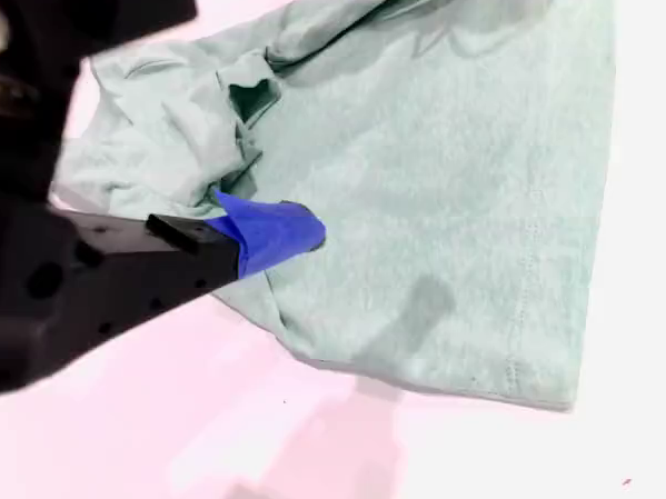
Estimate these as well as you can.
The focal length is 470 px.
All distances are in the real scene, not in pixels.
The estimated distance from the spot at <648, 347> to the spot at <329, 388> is 10 cm.
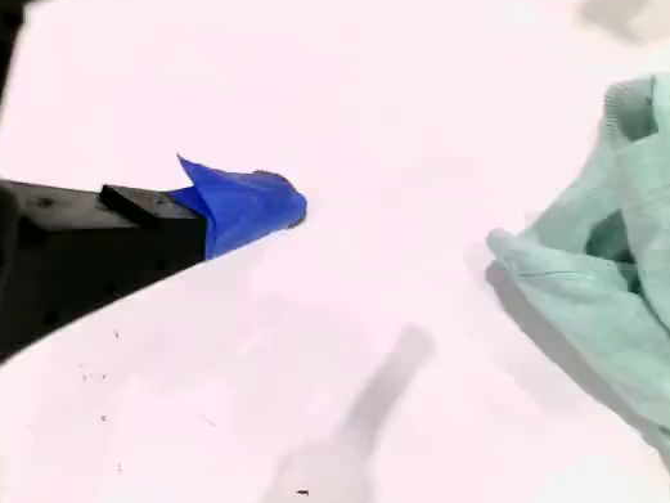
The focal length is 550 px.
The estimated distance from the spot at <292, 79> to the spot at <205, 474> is 20 cm.
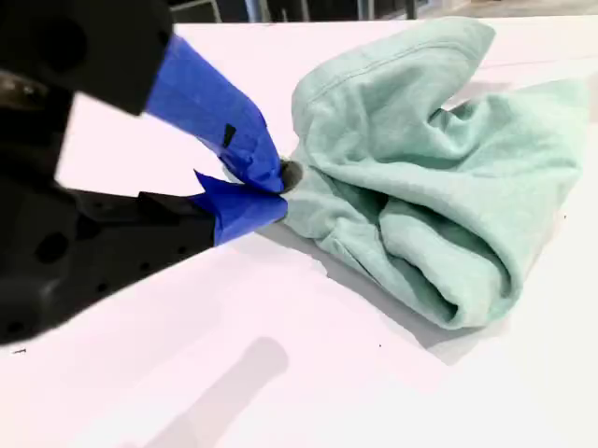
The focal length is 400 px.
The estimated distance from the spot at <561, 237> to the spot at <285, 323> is 11 cm.
